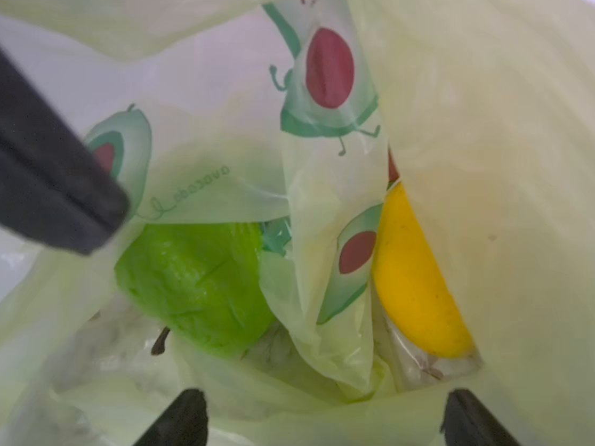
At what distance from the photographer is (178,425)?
0.083 m

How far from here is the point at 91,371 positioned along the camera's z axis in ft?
0.602

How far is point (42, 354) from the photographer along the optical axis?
0.188 m

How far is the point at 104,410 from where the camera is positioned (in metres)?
0.175

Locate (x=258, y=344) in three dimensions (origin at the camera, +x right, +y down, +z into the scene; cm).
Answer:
(-1.8, 5.4, 17.7)

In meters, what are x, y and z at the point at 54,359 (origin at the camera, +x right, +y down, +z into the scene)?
(-0.117, 0.061, 0.187)

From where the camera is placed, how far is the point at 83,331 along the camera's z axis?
193mm

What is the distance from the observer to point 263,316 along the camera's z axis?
0.157 metres

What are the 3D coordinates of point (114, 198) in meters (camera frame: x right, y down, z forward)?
(-0.037, -0.005, 0.076)

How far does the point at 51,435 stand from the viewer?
171 millimetres

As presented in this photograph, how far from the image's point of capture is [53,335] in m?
0.192

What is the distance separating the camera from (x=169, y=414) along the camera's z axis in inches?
3.38
